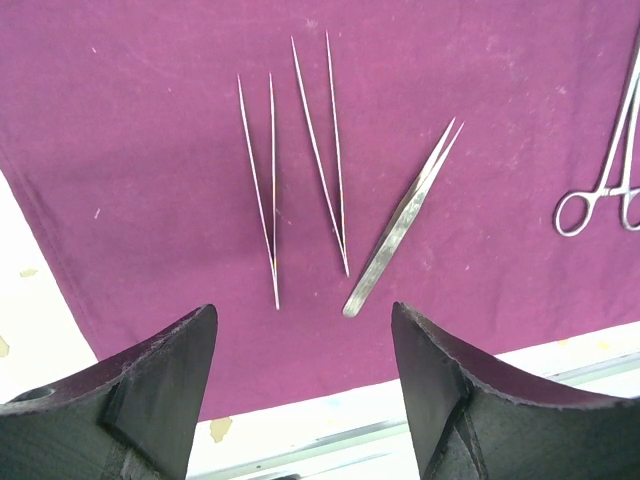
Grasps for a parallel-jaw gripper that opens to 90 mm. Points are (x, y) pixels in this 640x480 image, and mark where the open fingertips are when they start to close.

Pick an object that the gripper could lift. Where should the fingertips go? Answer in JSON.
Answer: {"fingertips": [[389, 169], [454, 203]]}

